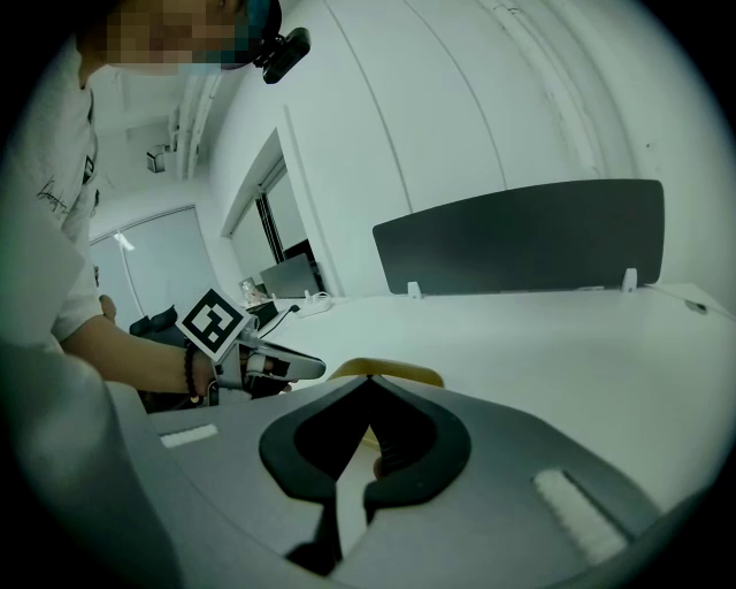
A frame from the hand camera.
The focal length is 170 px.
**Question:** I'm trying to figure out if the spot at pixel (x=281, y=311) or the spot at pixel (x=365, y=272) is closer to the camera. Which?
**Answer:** The spot at pixel (x=365, y=272).

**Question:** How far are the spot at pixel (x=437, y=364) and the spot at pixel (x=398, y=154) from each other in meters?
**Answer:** 0.616 meters.

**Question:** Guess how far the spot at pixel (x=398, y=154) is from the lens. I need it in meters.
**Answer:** 0.485 meters.

